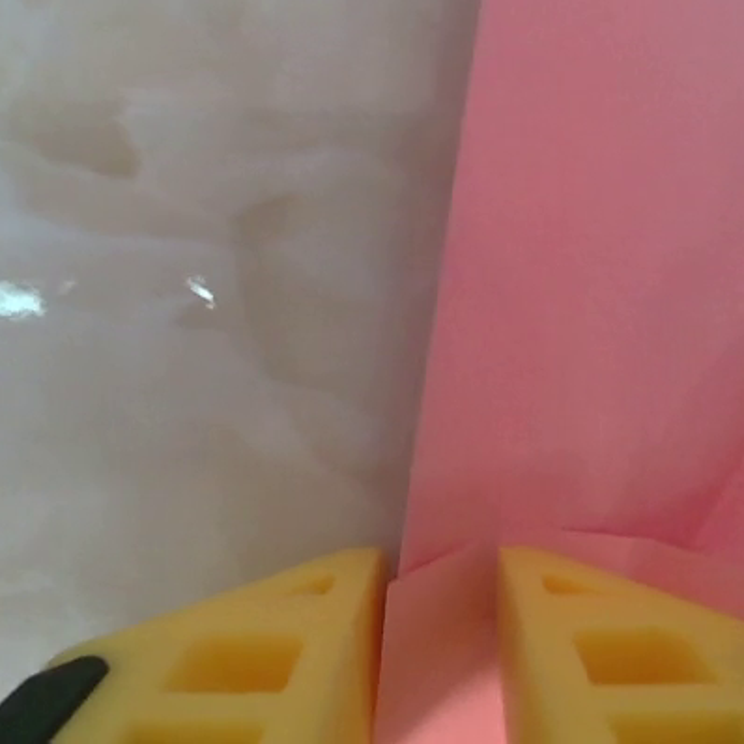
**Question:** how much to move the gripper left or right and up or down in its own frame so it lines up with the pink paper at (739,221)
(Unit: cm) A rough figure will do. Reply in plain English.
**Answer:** The in-plane displacement from the gripper axis to the pink paper at (739,221) amounts to 4 cm to the right and 4 cm up.

